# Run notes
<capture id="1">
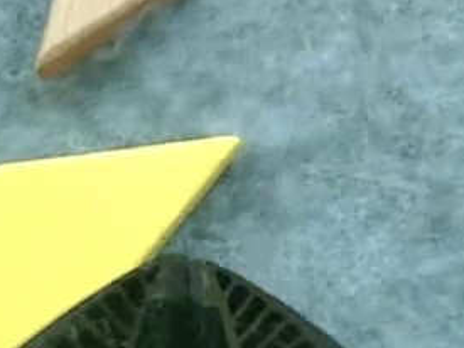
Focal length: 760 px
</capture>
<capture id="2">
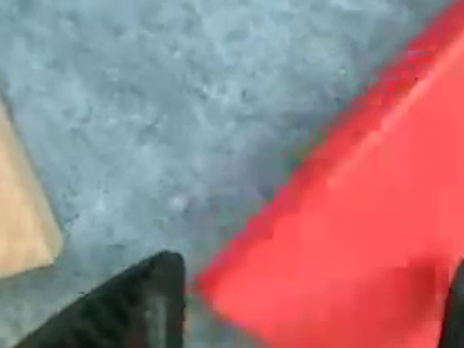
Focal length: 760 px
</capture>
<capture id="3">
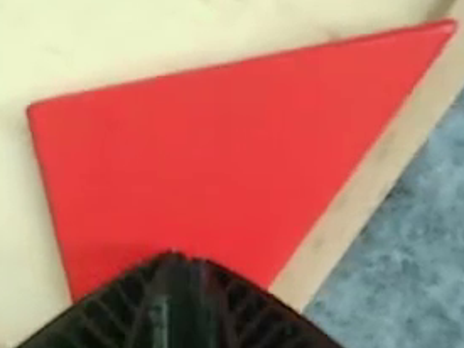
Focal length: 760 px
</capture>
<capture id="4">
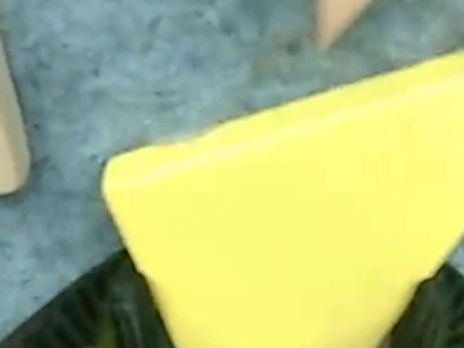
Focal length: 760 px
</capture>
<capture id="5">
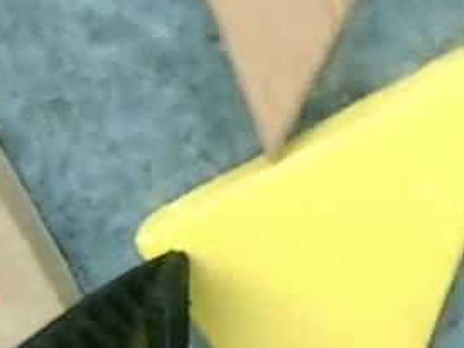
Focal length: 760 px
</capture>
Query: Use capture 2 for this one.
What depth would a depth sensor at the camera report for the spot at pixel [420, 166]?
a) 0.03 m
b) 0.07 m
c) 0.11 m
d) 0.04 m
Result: c
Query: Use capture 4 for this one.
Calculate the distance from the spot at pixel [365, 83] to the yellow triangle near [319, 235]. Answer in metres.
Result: 0.02 m
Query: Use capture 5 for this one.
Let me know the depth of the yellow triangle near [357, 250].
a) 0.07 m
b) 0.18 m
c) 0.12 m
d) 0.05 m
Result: c
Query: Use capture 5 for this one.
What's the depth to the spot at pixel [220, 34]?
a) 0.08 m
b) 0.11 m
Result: b
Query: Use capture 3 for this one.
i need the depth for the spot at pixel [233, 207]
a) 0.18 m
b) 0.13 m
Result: b
